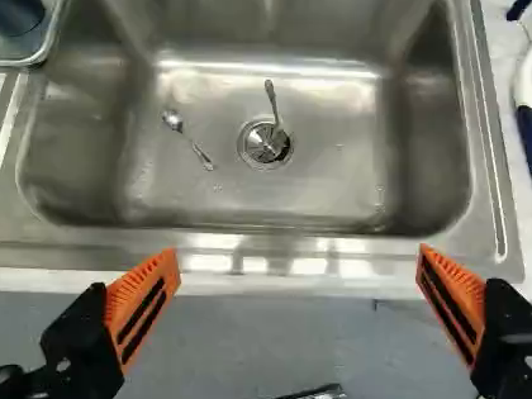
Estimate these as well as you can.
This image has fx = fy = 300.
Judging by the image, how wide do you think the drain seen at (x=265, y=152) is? 106 mm
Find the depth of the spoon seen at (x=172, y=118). 583 mm
